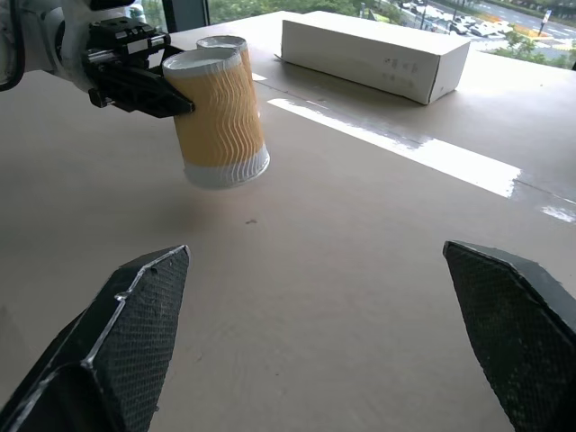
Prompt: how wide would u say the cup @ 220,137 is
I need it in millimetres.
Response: 65 millimetres

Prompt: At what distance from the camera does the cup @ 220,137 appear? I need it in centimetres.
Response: 27.2 centimetres

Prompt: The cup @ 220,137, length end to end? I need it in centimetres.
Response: 10.8 centimetres

